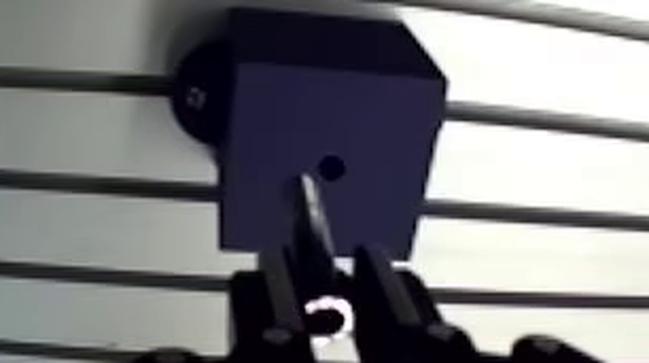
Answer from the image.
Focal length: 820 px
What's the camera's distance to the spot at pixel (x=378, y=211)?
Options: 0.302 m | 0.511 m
0.302 m
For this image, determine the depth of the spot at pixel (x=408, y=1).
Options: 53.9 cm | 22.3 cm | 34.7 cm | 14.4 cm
34.7 cm
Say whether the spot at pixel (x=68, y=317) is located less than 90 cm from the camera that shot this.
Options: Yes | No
Yes
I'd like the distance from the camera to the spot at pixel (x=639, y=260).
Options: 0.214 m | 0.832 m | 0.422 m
0.422 m
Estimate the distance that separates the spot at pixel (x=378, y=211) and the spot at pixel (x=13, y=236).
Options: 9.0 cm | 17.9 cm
17.9 cm
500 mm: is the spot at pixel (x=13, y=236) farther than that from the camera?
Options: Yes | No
No
